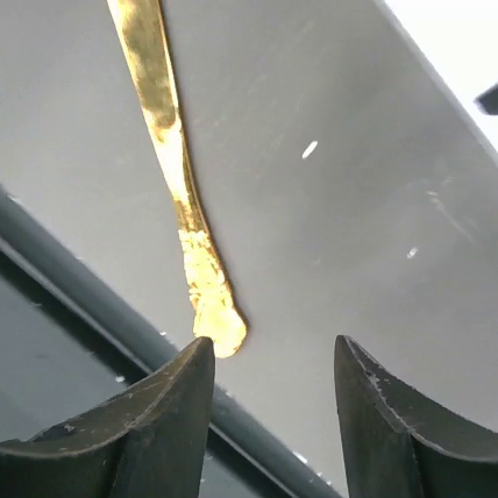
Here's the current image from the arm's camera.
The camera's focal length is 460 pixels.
Input: How much left-right adjustment before the fingers are lined up with the gold metal utensil at pixel (139, 20)? (in centimeters) Roughly is fine. Answer in a sentence.
Output: The lateral move that lines the hand up with the gold metal utensil at pixel (139, 20) is 5 centimetres left.
Input: What's the approach distance from the fingertips to the gold metal utensil at pixel (139, 20)? (in centimeters) Roughly is fine. Answer in a sentence.
Output: Projected onto the approach axis, the distance from the fingertips to the gold metal utensil at pixel (139, 20) comes to 10 centimetres.
